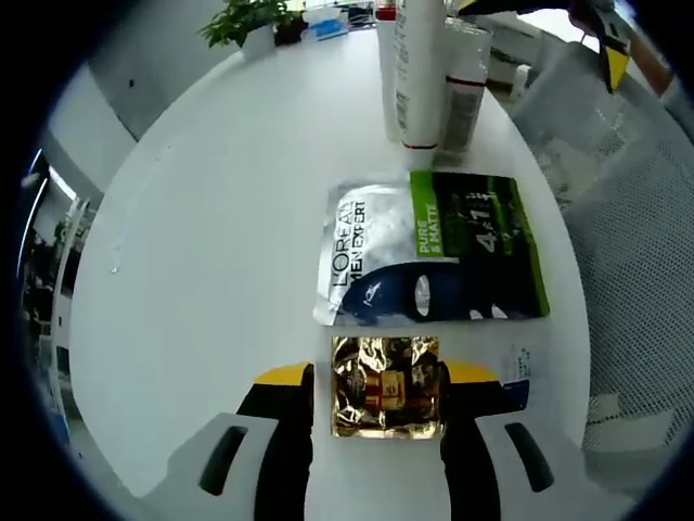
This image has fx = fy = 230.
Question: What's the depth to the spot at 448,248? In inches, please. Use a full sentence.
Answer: The range from the camera to the spot at 448,248 is 5.6 in.

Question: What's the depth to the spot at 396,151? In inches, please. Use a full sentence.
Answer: The range from the camera to the spot at 396,151 is 7.3 in.

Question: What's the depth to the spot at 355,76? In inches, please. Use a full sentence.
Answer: The range from the camera to the spot at 355,76 is 10.5 in.

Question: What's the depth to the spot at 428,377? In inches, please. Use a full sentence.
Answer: The range from the camera to the spot at 428,377 is 4.7 in.

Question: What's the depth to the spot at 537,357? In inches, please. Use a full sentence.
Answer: The range from the camera to the spot at 537,357 is 4.5 in.

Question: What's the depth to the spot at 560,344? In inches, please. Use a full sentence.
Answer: The range from the camera to the spot at 560,344 is 4.5 in.

